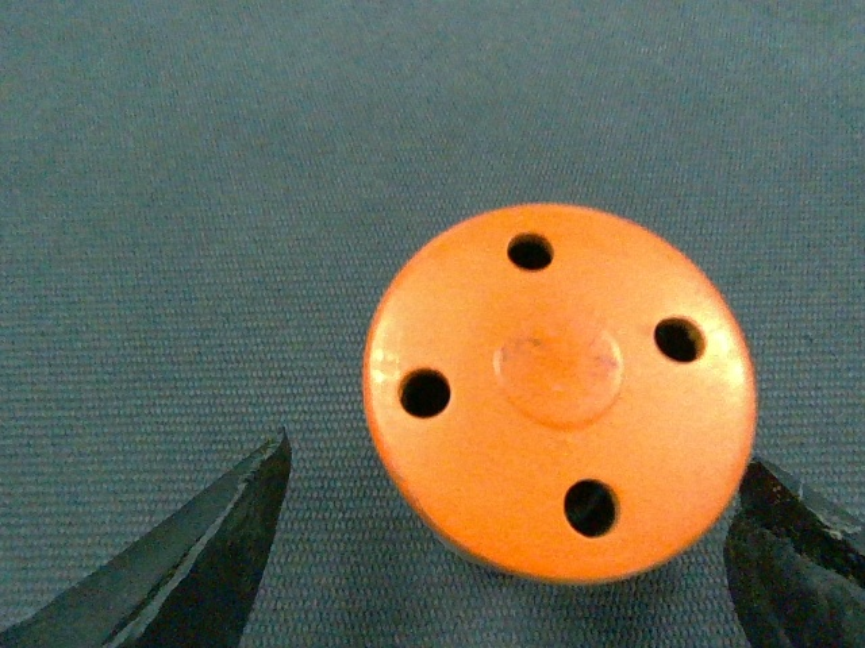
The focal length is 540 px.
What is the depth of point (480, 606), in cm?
12.2
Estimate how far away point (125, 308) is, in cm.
15.6
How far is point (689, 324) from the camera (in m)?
0.073
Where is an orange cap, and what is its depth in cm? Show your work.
Position in the image: (561, 390)
Opposite edges: (419, 253), (700, 534)
Size in the image = sqrt((700 - 419)**2 + (534 - 253)**2) = 397 px
Physical size ~ 5.4 cm
Distance = focal length * physical size / size in the image = 540 * 5.4 / 397 = 7.3 cm
